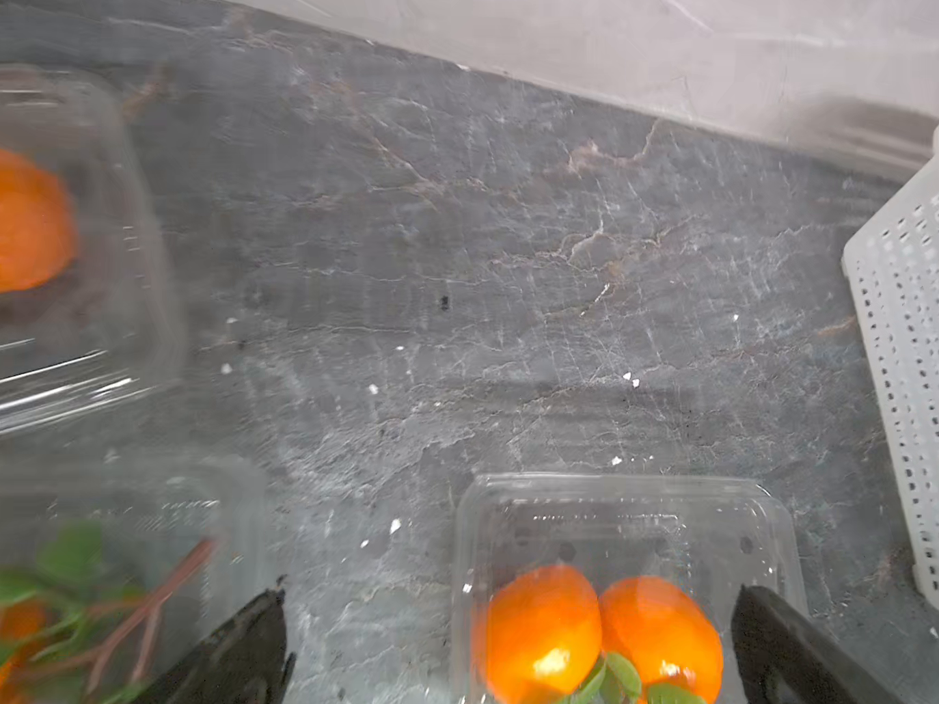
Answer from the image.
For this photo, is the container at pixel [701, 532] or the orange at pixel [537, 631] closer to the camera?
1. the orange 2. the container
1
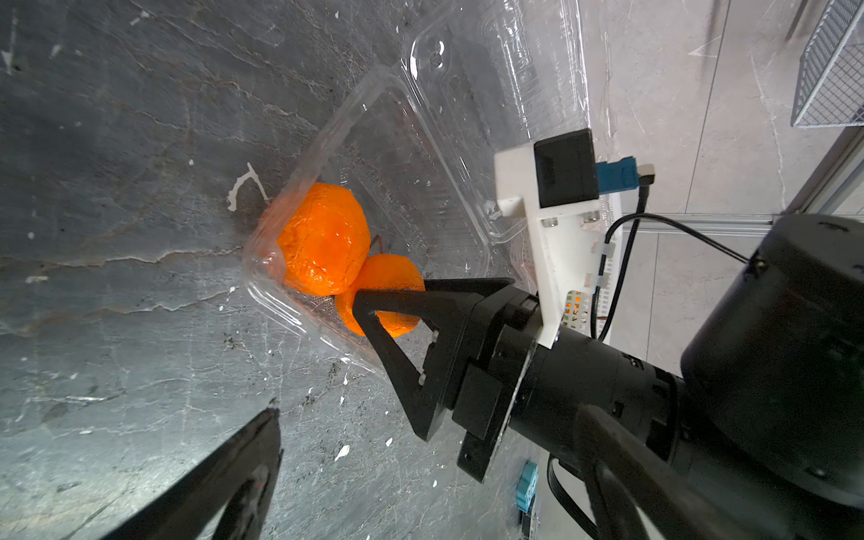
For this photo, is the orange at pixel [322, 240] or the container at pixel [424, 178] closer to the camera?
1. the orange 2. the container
1
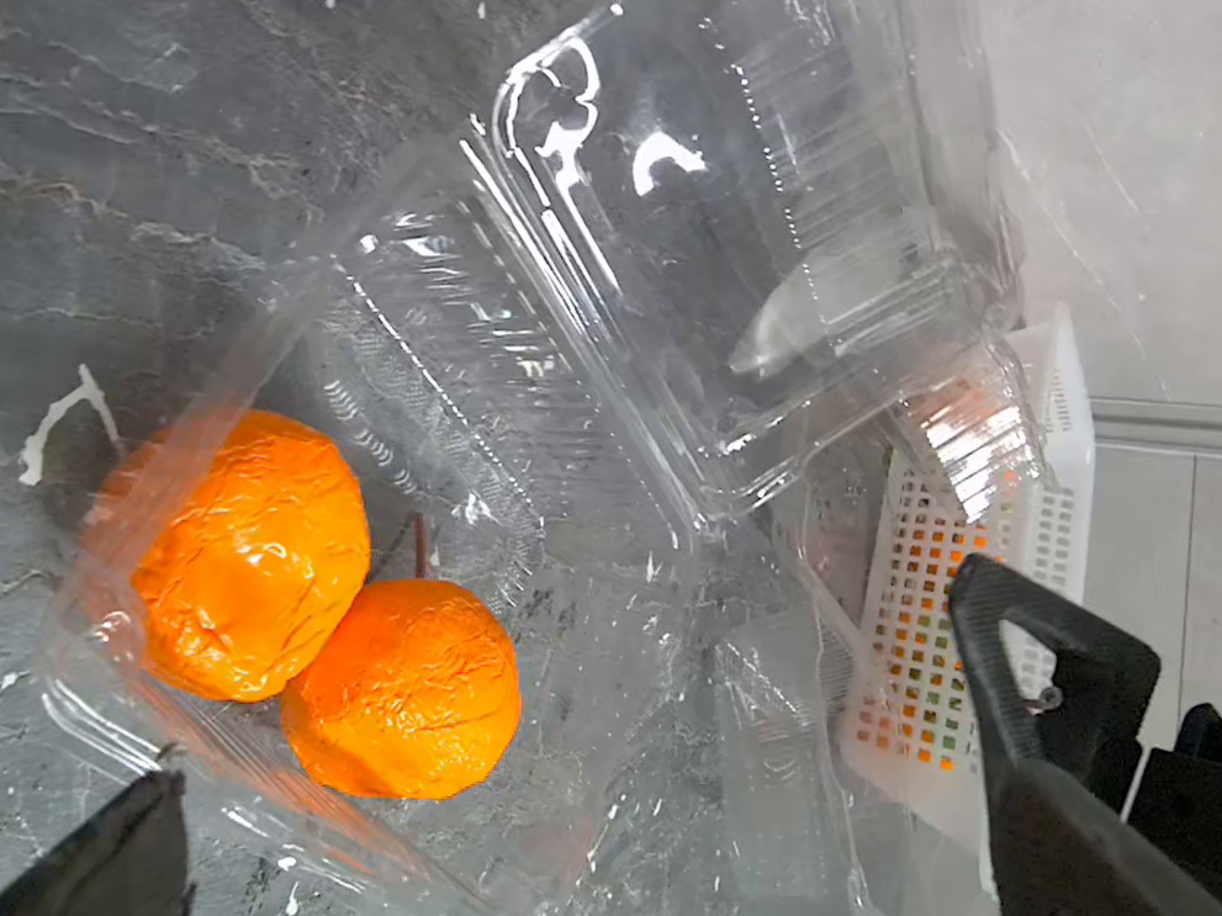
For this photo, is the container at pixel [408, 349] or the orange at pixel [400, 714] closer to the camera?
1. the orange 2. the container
1
